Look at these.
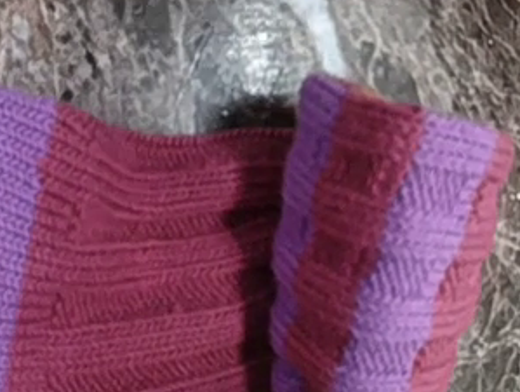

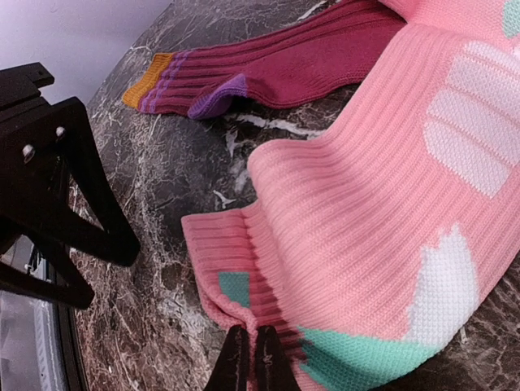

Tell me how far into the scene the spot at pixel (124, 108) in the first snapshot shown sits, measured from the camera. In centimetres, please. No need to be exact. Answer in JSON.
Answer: {"result_cm": 9}
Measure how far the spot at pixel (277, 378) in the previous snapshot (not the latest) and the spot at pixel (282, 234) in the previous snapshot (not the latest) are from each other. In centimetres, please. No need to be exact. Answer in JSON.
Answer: {"result_cm": 2}
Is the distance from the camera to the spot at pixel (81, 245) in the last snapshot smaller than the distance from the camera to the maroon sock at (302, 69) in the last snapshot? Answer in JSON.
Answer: {"result": true}
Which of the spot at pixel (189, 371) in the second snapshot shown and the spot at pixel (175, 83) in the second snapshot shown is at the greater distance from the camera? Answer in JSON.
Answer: {"result": "spot at pixel (175, 83) in the second snapshot shown"}
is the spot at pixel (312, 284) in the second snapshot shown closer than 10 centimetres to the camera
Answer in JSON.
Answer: {"result": true}
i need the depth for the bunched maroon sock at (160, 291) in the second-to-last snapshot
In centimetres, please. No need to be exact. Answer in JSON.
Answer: {"result_cm": 8}
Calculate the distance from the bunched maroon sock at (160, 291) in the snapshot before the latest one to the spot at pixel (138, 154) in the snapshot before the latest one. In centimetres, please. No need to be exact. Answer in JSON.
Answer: {"result_cm": 2}
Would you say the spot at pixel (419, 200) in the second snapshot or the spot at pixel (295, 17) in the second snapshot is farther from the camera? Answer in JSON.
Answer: {"result": "spot at pixel (295, 17) in the second snapshot"}
